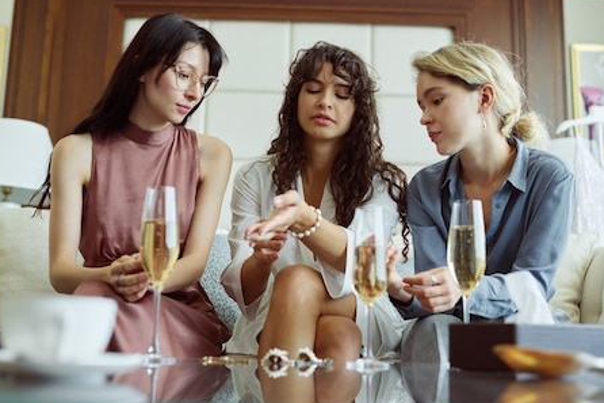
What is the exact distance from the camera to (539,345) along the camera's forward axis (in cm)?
95

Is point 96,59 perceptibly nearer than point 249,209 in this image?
No

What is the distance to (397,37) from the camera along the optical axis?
3.86 metres

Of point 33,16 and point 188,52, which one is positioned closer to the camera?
point 188,52

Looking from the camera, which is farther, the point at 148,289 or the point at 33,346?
the point at 148,289

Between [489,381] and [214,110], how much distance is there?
3048mm

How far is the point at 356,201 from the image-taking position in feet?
6.36

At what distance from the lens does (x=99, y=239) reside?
1.84 metres

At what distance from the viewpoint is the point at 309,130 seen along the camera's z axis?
200 cm

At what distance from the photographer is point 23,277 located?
2.33m

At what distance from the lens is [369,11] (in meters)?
3.86

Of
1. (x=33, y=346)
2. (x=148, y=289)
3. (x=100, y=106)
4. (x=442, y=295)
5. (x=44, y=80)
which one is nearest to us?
(x=33, y=346)

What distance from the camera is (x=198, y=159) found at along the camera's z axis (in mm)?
1984

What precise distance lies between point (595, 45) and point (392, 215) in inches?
94.8

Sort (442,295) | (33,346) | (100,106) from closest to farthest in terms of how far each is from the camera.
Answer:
(33,346)
(442,295)
(100,106)

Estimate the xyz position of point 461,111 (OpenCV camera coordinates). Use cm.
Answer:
(38, -22, 188)

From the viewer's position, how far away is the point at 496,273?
1.77 m

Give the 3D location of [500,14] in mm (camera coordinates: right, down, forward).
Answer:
(1001, -943, 3906)

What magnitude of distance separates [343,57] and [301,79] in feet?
0.42

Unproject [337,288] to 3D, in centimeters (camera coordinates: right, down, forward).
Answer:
(8, 19, 167)

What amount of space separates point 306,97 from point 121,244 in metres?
0.60

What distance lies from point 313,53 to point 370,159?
0.32 metres

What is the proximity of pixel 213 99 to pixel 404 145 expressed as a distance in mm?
953
